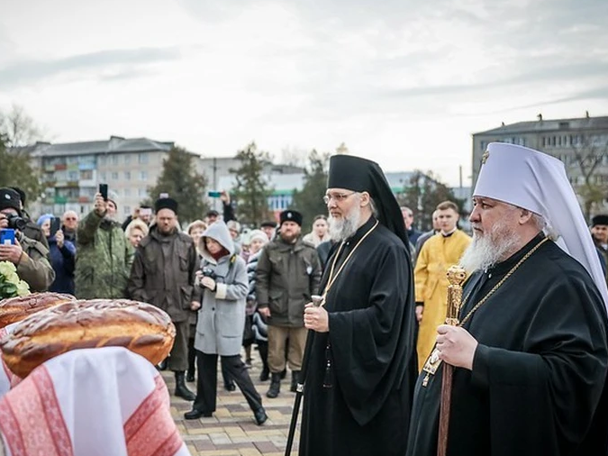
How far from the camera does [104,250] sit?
7.84 m

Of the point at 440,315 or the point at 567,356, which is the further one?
the point at 440,315

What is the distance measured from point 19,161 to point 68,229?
78.0 ft

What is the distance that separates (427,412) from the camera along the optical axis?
2925 millimetres

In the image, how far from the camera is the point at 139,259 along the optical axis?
7707mm

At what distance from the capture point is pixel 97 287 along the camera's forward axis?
776 cm

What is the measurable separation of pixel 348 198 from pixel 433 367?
1804 millimetres

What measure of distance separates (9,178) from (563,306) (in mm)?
29424

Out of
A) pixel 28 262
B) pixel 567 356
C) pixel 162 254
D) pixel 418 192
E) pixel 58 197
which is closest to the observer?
pixel 567 356

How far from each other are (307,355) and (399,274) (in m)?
0.84

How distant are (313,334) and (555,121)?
36364 millimetres

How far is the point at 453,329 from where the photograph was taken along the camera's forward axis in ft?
8.82

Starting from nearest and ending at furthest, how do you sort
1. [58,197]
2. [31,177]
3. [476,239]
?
[476,239] → [31,177] → [58,197]

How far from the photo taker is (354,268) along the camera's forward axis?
435 centimetres

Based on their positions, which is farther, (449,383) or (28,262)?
(28,262)

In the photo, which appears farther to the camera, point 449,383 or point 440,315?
point 440,315

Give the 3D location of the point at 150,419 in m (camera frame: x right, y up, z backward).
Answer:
(-0.41, -0.51, -1.61)

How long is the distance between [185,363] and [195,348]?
0.66m

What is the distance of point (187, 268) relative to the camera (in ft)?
25.8

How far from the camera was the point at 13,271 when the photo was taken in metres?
3.98

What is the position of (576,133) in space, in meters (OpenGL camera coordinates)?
(17.69, 6.11, -41.36)

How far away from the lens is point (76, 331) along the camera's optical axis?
64.3 inches

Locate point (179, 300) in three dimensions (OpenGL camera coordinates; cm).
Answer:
(-158, -92, -773)
